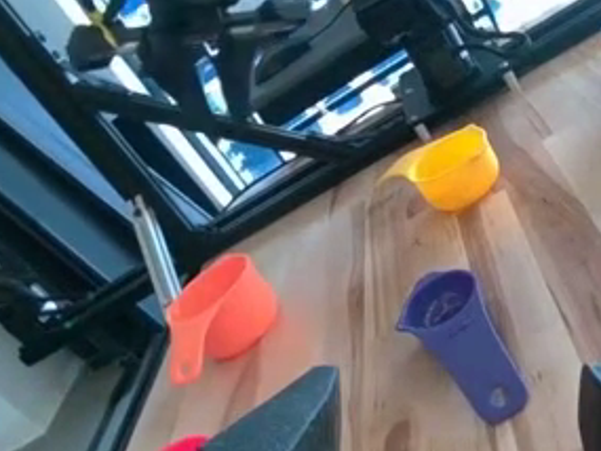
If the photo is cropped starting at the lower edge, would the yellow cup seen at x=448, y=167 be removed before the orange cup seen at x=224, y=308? no
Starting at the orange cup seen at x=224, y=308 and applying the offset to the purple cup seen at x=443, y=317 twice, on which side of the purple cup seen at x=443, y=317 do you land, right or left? right
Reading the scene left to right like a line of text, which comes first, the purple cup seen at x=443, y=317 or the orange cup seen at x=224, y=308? the orange cup
